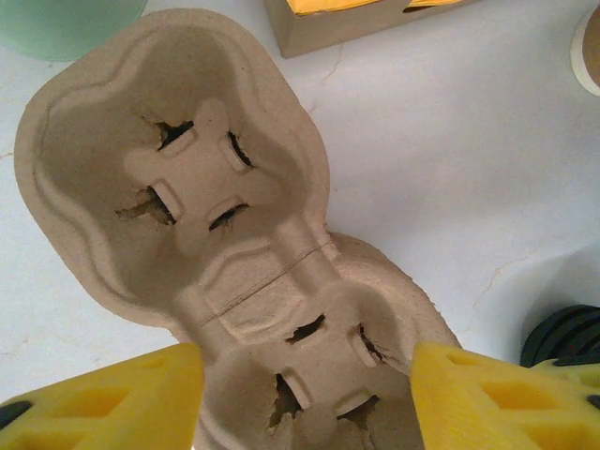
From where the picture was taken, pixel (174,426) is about 3.0 inches away.
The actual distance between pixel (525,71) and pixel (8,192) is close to 12.8 inches.
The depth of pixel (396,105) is 9.0 inches.
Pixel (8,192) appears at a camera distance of 8.3 inches.
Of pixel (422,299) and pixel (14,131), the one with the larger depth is pixel (14,131).
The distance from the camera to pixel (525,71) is 9.3 inches.
